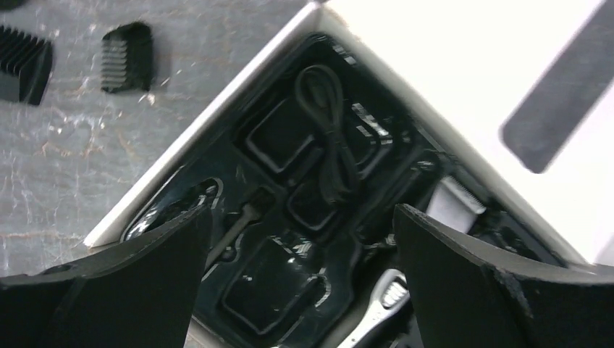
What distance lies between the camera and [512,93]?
0.215 metres

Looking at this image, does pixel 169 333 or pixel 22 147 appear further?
pixel 22 147

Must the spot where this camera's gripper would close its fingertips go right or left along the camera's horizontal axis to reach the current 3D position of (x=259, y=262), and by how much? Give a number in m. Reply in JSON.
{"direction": "left", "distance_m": 0.029}

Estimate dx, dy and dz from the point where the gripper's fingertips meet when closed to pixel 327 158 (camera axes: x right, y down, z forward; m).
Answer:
(0.016, -0.029, 0.068)

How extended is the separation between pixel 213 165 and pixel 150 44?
108 millimetres

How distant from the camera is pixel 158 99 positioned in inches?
9.59

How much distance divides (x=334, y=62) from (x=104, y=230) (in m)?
0.177

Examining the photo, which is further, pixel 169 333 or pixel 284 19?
pixel 284 19

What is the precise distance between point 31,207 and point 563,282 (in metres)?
0.308

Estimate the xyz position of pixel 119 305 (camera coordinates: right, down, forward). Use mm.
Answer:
(-45, 32, 75)

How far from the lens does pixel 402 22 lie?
8.13 inches

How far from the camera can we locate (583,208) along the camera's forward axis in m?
0.218

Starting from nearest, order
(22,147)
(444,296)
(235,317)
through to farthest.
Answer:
(444,296) → (235,317) → (22,147)

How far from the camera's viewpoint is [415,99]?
0.207 m

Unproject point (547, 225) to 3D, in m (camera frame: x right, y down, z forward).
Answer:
(0.170, 0.035, 0.218)

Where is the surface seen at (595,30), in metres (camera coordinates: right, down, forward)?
(0.210, -0.104, 0.225)

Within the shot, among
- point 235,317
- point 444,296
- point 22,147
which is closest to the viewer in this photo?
point 444,296

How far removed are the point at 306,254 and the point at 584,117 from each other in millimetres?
221

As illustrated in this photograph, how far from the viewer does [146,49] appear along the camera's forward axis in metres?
0.226

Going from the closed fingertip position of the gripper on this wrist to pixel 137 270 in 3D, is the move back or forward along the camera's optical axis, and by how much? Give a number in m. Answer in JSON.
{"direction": "back", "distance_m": 0.066}

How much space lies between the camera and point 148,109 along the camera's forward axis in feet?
0.796

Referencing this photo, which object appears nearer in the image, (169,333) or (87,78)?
(169,333)

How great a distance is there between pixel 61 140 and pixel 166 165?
0.116 meters

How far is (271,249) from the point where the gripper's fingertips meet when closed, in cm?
7.3

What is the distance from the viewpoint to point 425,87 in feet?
0.679

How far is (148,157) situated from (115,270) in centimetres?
18.8

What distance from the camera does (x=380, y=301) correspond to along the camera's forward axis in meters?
0.214
